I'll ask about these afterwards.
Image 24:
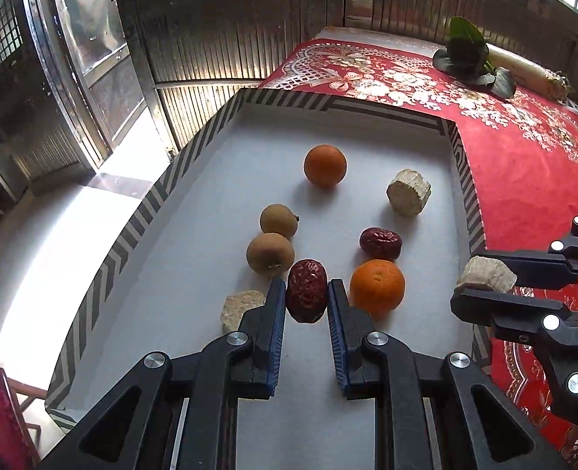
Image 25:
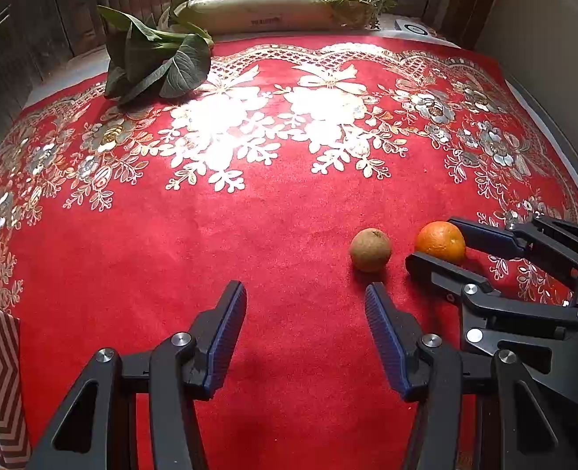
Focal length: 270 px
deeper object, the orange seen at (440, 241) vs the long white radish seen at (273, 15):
the long white radish
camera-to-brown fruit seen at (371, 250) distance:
145 millimetres
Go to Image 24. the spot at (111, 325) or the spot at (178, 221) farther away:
the spot at (178, 221)
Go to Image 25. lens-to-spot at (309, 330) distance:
144 millimetres
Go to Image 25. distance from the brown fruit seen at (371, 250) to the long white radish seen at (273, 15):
330 millimetres
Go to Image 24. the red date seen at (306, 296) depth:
115 millimetres
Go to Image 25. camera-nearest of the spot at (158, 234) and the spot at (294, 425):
the spot at (294, 425)
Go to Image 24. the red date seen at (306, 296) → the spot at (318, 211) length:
97 millimetres
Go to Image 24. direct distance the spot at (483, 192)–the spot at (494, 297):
170 millimetres
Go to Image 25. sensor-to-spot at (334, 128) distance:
213 millimetres
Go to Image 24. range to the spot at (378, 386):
67 millimetres
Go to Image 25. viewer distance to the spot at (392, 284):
156 millimetres
